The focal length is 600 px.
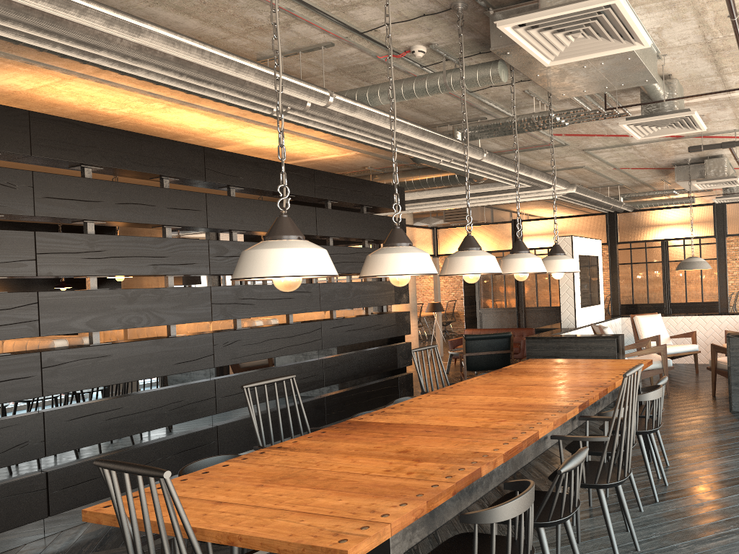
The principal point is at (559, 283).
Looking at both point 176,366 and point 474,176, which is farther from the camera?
point 474,176

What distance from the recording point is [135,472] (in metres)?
1.70

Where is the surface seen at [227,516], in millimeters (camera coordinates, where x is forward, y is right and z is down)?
(1937, -1070, 755)

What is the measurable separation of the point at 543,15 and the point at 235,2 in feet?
5.92

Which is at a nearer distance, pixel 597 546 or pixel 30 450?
pixel 597 546

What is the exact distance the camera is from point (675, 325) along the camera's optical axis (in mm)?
10110

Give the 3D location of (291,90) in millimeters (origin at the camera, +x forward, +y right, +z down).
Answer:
(3600, -1610, -1155)

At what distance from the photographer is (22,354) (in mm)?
3748

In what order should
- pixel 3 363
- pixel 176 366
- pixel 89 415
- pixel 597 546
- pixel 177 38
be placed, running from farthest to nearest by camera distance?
pixel 176 366, pixel 89 415, pixel 3 363, pixel 597 546, pixel 177 38

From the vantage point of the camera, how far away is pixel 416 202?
8579 mm

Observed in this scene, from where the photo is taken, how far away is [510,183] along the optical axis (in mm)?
7439

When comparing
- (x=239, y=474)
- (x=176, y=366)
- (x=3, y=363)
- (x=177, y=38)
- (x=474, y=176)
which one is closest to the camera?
(x=239, y=474)

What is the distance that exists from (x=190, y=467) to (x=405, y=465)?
115cm

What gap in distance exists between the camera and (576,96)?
446 cm

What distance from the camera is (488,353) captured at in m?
8.60

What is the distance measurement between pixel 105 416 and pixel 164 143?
2069 millimetres

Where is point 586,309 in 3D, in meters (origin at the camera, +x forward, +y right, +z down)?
(8.75, 0.39, 0.38)

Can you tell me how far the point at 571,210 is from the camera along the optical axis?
547 inches

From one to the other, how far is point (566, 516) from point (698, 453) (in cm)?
268

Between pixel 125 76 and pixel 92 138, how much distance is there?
0.50 m

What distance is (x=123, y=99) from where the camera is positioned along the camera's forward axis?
4.78 meters

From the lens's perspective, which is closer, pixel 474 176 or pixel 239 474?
pixel 239 474

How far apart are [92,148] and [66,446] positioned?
2.02m
